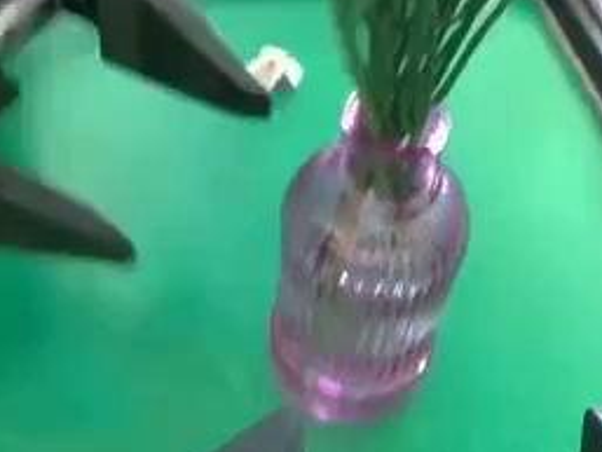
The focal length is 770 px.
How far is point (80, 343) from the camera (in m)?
0.298
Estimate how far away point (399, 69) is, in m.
0.175
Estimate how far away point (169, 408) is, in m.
0.290
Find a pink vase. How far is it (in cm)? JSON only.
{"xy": [375, 204], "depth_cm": 21.0}
